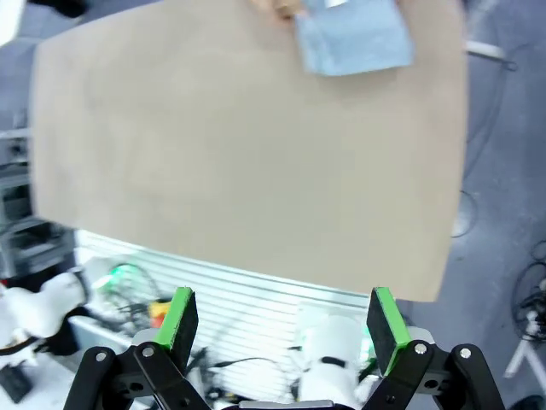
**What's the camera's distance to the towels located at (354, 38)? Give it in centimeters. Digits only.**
46.4

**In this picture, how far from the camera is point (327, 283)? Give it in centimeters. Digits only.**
59.7

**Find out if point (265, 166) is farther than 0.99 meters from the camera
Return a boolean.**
False

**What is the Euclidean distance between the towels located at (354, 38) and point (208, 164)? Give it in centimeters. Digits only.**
37.2

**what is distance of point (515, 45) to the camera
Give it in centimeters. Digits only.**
100.4

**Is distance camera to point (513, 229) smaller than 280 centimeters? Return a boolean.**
True

